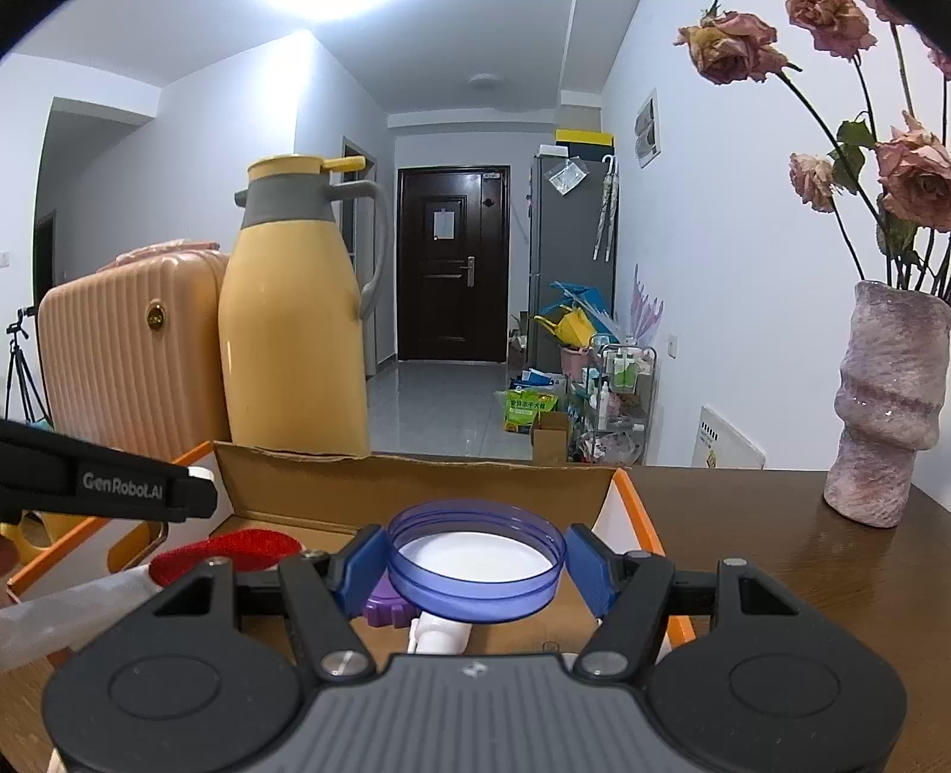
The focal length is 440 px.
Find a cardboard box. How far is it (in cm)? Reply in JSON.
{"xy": [550, 427], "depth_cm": 207.2}
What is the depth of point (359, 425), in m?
0.410
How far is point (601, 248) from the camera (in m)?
2.630
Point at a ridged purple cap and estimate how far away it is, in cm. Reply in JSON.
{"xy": [387, 607], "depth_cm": 24.0}
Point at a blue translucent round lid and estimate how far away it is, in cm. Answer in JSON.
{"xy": [463, 559], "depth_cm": 14.3}
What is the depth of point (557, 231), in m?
2.627
